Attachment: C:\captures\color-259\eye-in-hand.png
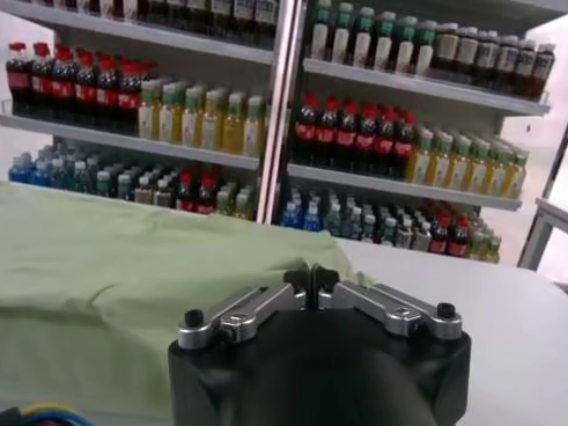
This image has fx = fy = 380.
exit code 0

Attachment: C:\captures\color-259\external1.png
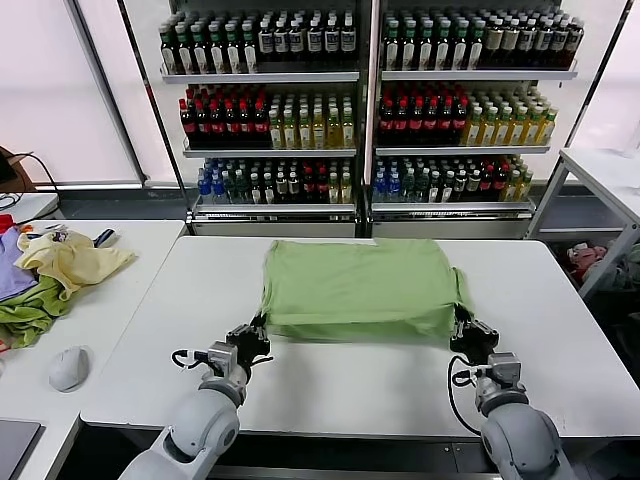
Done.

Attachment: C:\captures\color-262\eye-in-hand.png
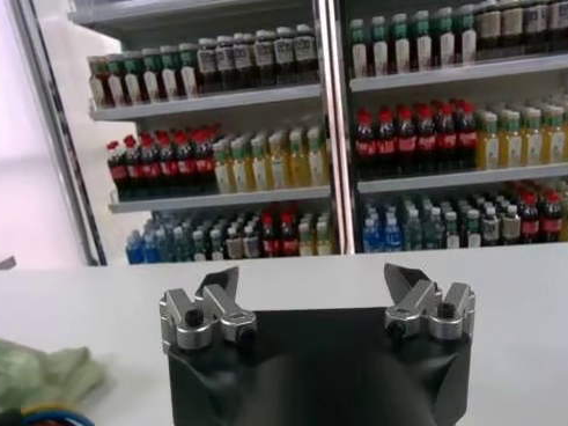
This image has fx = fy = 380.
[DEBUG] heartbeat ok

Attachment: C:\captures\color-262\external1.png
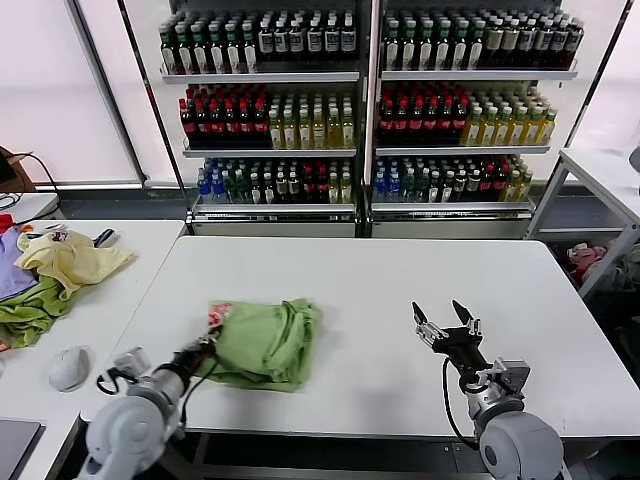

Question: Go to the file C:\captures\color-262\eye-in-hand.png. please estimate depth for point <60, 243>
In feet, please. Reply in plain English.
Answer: Close to 8.2 ft.

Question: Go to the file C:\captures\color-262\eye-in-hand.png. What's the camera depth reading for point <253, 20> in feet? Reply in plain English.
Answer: About 5.2 ft.

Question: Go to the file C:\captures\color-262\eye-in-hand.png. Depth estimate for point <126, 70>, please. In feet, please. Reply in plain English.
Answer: About 5.0 ft from the camera.

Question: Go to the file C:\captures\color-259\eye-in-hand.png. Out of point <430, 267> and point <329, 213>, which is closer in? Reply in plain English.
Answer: Point <430, 267> is the nearer one.

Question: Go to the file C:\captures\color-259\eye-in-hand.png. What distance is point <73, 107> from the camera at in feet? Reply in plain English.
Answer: I'd say 4.6 ft.

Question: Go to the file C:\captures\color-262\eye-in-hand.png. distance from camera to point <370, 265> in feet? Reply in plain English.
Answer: Around 1.8 ft.

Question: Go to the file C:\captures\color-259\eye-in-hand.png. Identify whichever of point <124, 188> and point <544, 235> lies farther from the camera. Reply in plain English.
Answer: It would be point <124, 188>.

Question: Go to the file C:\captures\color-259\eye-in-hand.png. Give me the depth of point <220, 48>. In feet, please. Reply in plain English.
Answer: 4.3 ft, roughly.

